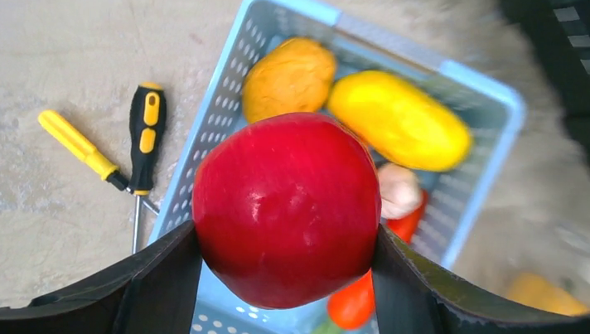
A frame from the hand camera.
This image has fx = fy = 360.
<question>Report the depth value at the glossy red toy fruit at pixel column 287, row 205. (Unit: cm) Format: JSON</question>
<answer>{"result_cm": 11.1}</answer>
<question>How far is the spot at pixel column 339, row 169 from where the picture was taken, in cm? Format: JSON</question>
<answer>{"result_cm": 11.7}</answer>
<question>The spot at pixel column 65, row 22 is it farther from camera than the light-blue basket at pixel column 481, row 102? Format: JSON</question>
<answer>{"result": true}</answer>
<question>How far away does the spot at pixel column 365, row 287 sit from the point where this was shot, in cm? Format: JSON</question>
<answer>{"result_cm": 30.7}</answer>
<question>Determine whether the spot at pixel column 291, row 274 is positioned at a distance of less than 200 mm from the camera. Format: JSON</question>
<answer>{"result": true}</answer>
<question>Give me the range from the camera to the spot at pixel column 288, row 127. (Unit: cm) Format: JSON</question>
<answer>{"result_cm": 12.5}</answer>
